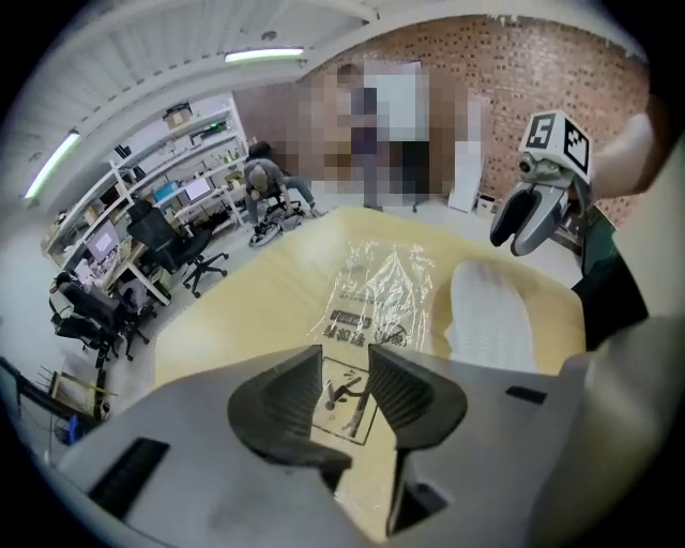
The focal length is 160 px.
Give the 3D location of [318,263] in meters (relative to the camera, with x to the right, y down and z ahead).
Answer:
(-0.047, -0.010, 0.295)

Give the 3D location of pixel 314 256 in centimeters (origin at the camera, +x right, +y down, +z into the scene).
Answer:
(-5.8, -2.6, 31.2)

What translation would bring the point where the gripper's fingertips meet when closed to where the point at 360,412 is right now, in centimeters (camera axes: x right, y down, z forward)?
(0.8, 8.9, 1.9)

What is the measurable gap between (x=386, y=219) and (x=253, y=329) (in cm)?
34.9

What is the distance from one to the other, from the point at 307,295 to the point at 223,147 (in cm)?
343.0

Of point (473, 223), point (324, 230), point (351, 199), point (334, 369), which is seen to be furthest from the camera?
point (351, 199)

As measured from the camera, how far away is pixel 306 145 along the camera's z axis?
129.49 inches

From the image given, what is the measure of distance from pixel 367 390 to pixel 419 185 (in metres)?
2.414

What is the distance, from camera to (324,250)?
31.9cm

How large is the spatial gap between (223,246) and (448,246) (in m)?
2.693

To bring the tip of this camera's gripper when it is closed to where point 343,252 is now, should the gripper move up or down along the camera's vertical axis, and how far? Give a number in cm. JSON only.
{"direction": "up", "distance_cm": 8.7}

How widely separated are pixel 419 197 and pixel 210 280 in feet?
9.527

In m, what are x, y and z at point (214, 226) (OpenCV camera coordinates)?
(-2.171, -0.723, 2.246)

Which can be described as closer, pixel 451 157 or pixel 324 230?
pixel 324 230

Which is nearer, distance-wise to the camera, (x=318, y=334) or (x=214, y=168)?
(x=318, y=334)

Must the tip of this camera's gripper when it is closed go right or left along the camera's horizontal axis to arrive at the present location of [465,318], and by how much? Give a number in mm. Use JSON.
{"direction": "right", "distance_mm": 118}

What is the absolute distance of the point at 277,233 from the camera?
1890mm

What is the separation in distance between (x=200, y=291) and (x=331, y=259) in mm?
2010

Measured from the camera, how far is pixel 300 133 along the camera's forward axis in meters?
3.153

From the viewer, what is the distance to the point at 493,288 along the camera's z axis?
162mm

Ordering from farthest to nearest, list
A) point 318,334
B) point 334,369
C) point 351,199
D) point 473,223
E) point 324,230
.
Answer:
point 351,199, point 473,223, point 324,230, point 318,334, point 334,369

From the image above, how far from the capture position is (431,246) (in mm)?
277

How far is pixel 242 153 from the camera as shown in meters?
2.084

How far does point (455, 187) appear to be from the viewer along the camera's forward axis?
5.483 ft

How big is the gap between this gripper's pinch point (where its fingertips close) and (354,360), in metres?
0.078

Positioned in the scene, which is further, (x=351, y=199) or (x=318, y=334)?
(x=351, y=199)

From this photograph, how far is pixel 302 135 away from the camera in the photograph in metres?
3.164
